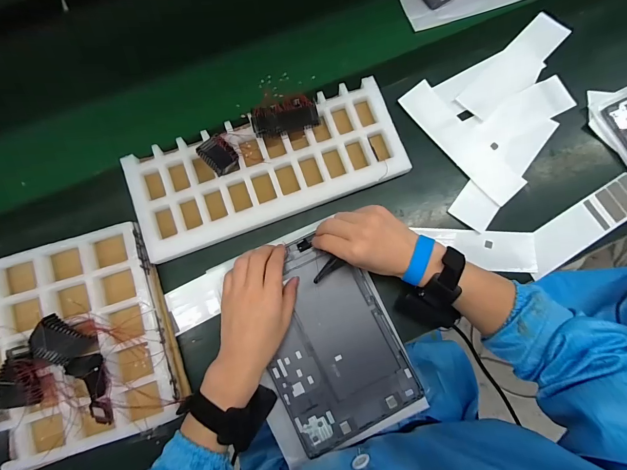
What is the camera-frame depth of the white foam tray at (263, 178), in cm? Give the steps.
Edge pixels: (134, 212), (390, 119)
Physical size across the line of sight: about 38.8 cm
Apparent size = sqrt((390 - 134)^2 + (212 - 119)^2) = 272 px
Focal length: about 320 px
Distance from the camera = focal length * physical size / apparent size = 320 * 38.8 / 272 = 45.6 cm
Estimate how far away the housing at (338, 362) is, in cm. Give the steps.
Edge pixels: (286, 245), (371, 435)
Physical size across the line of sight: about 27.7 cm
Apparent size = sqrt((371 - 286)^2 + (435 - 245)^2) = 208 px
Distance from the camera = focal length * physical size / apparent size = 320 * 27.7 / 208 = 42.6 cm
